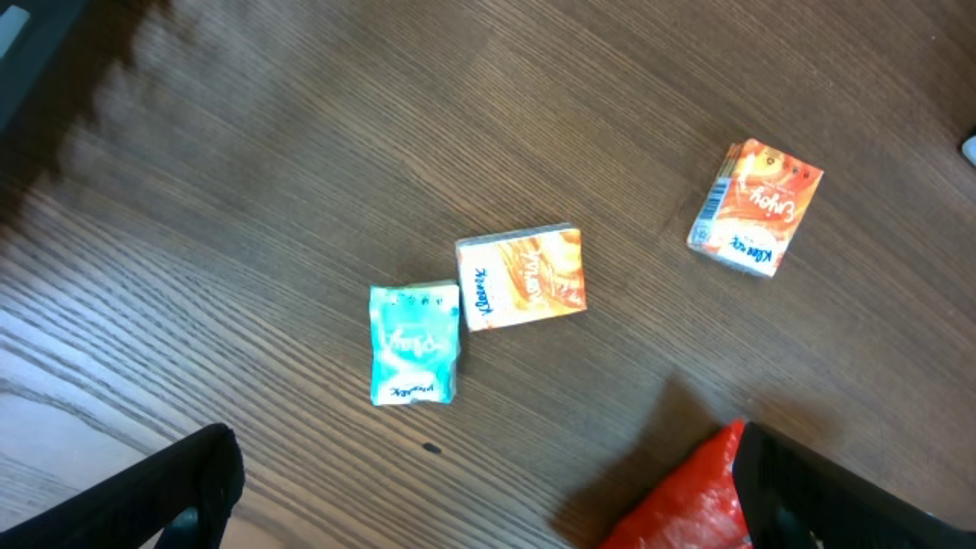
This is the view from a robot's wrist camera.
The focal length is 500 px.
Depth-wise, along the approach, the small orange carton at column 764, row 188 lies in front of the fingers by 22.1 cm.
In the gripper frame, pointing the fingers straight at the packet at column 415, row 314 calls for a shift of 4.0 cm to the left and 6.8 cm down.
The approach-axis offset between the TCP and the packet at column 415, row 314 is 16.7 cm.
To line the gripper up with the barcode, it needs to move 14.4 cm to the right.
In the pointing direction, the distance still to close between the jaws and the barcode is 23.0 cm.
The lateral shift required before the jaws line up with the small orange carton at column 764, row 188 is 16.7 cm to the right.
